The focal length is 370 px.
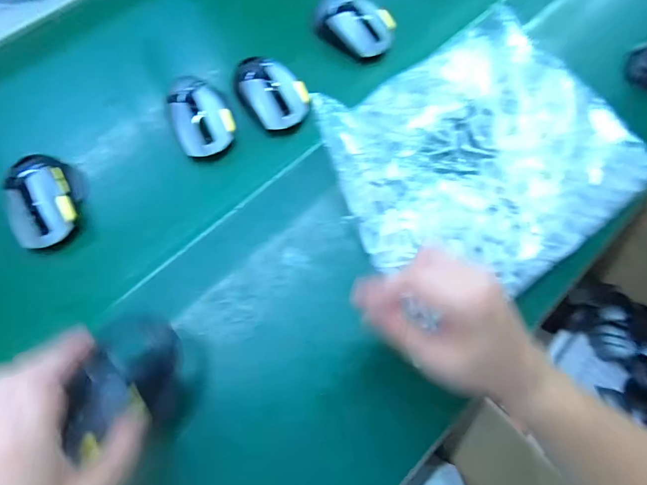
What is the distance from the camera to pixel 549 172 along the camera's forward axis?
41.2cm

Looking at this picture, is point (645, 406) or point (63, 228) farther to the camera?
point (645, 406)

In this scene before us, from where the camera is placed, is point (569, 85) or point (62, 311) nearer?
point (62, 311)

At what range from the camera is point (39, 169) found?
37.7 centimetres

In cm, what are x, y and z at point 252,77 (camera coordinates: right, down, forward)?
(-8.7, -20.0, 45.4)

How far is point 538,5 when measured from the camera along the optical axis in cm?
58.7

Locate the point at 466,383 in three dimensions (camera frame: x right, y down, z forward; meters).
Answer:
(0.101, 0.101, 0.265)

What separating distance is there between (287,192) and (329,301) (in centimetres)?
14.2

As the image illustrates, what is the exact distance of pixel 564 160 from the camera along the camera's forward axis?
415 mm

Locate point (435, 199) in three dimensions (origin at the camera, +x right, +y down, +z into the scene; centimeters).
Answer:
(11.9, -4.6, 40.5)

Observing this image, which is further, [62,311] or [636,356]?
[636,356]

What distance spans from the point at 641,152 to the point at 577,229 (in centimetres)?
11.9

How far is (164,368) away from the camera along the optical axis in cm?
28.8

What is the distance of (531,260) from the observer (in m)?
0.379

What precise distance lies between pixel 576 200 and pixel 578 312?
0.309m

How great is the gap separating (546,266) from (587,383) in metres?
0.362

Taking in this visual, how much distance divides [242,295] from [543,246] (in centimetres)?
30.9

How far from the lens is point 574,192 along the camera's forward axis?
16.10 inches

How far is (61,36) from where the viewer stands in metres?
0.549

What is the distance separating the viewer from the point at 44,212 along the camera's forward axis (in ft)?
1.189

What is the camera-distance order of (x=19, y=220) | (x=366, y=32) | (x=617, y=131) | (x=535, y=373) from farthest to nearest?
(x=366, y=32) > (x=617, y=131) > (x=19, y=220) > (x=535, y=373)

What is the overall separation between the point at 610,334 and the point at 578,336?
0.143 ft

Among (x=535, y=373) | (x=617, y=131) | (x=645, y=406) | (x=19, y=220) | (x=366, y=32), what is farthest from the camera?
(x=645, y=406)
